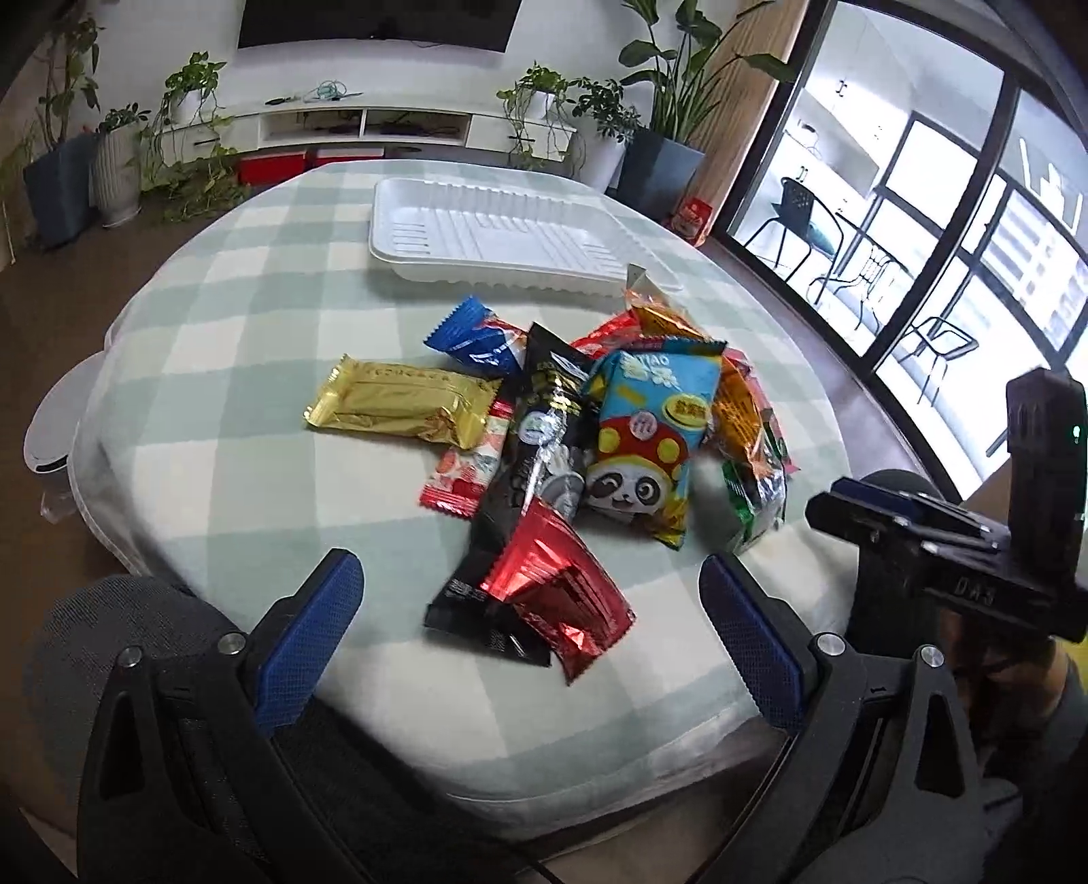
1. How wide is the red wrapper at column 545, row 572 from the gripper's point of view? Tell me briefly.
Probably around 1.4 inches.
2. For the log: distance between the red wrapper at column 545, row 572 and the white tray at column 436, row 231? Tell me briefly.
roughly 13.7 inches
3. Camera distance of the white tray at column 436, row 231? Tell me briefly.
Roughly 14.5 inches from the viewpoint.
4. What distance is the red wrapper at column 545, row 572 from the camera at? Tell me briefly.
5.5 inches.
